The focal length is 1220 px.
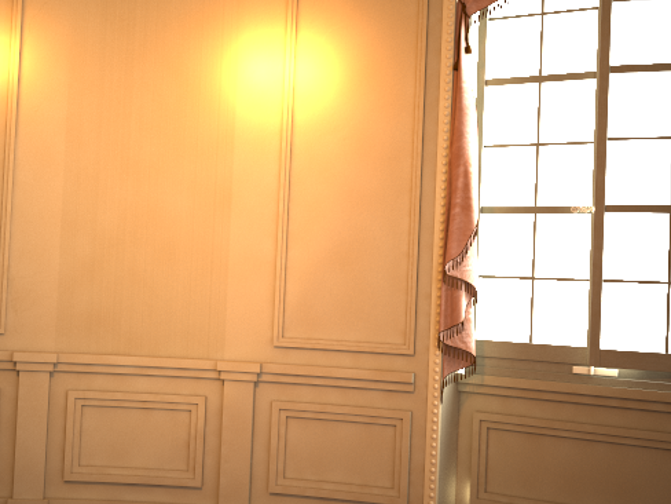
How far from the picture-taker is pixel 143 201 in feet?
19.8

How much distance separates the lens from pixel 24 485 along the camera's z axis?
587 cm

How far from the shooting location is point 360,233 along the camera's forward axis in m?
5.92

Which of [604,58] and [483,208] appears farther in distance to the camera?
[483,208]

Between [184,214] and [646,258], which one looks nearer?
[646,258]

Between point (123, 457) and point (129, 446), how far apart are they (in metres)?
0.06

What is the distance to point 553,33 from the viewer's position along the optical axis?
582 cm

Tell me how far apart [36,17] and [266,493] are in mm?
2614

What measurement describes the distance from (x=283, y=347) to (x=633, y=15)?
7.32 ft

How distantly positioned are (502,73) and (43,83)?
7.41 feet

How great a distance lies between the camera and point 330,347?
5908 mm

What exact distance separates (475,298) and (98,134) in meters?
2.02

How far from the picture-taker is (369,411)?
584 cm

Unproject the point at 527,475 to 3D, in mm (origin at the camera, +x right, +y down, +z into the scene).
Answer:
(889, 1042, 5785)

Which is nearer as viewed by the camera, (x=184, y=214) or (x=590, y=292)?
(x=590, y=292)

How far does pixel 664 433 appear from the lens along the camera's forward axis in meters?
5.42

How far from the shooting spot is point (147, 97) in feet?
19.8

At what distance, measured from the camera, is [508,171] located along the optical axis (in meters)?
5.91

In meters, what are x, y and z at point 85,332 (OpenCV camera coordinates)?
(-1.24, 0.40, 5.99)

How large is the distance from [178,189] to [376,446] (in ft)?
5.21

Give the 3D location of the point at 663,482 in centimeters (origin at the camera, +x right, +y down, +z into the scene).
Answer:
(142, 100, 544)
